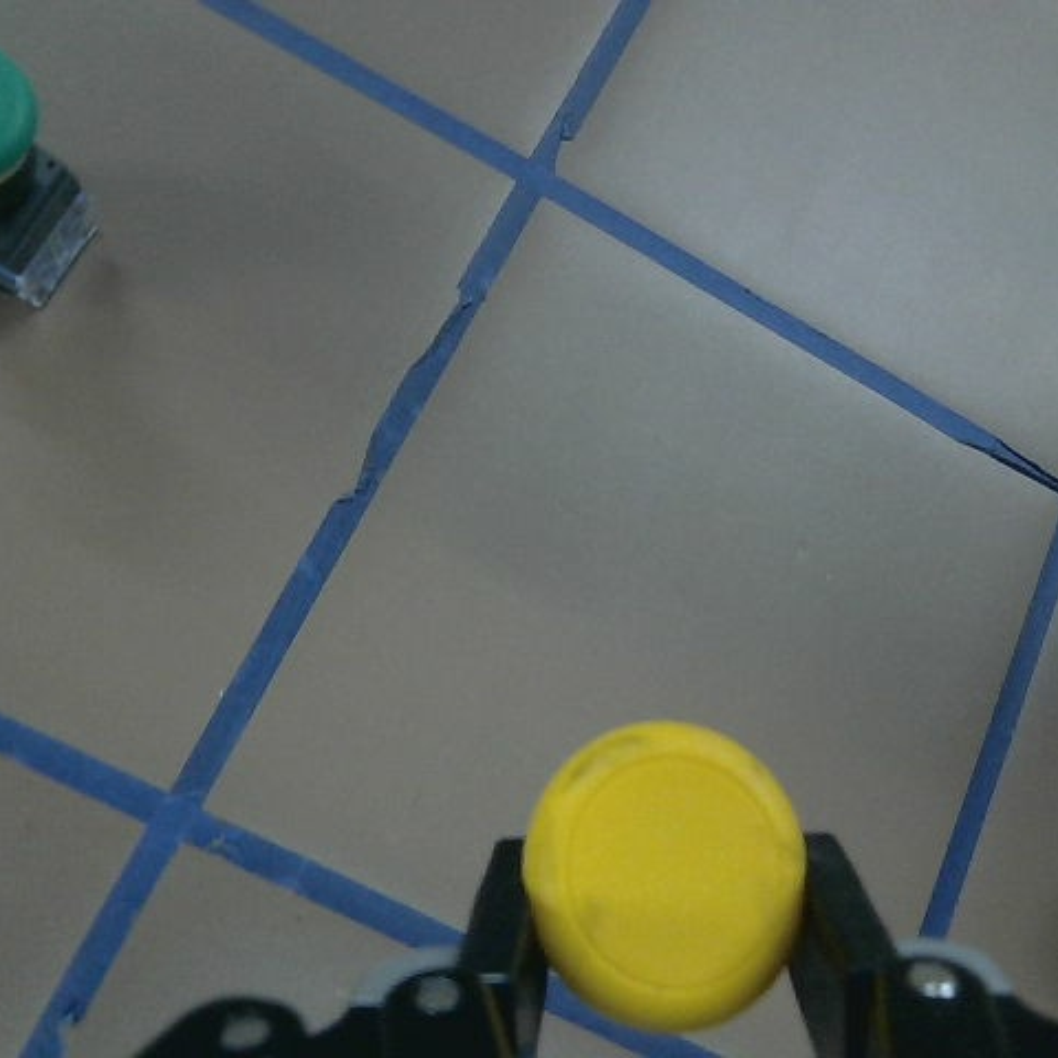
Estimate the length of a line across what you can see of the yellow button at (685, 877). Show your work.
Physical size: about 3.9 cm
Opposite edges: (523, 877), (803, 877)
Size in pixels = 803 - 523 = 280 px
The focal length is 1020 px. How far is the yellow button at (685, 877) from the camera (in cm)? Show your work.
Depth = focal length * physical size / size in pixels = 1020 * 3.9 / 280 = 14.2 cm
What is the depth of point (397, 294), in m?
0.342
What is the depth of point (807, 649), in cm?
36.3
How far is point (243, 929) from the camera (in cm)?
29.8
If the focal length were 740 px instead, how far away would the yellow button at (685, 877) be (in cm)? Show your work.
Depth = focal length * physical size / size in pixels = 740 * 3.9 / 280 = 10.3 cm
